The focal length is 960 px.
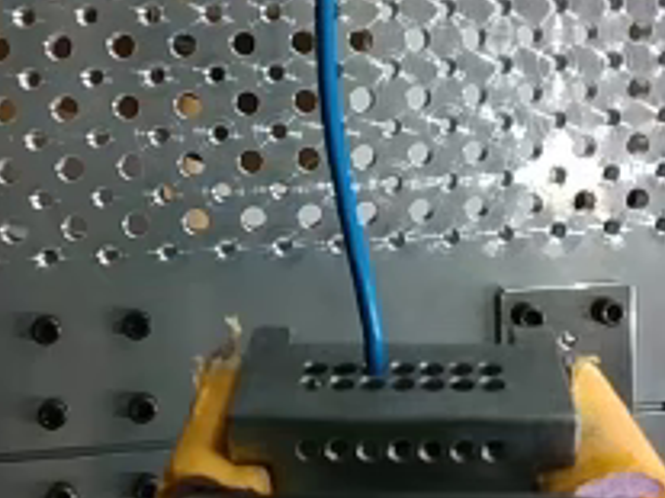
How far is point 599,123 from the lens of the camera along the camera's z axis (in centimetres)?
34.4

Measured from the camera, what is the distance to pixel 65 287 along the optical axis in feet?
1.111

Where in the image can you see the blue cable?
(332, 91)

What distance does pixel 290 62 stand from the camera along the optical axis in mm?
333

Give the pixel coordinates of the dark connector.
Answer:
[399, 387]

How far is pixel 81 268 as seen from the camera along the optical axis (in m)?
0.338

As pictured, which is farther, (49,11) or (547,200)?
(547,200)

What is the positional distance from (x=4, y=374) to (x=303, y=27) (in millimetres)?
158

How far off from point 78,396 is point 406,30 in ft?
0.563

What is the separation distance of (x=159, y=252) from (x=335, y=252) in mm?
61

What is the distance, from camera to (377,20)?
33.3 cm

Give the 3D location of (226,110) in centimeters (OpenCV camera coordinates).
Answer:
(-3.6, -4.7, 33.4)

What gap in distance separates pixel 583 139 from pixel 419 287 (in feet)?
0.263

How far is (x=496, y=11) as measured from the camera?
33.7 centimetres

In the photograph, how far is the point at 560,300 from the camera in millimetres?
347

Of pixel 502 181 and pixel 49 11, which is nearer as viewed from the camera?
pixel 49 11

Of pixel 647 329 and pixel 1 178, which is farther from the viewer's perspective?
pixel 647 329

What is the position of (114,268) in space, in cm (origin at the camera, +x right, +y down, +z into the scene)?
(-7.5, 0.7, 33.9)

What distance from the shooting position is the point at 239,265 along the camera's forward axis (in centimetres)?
34.2
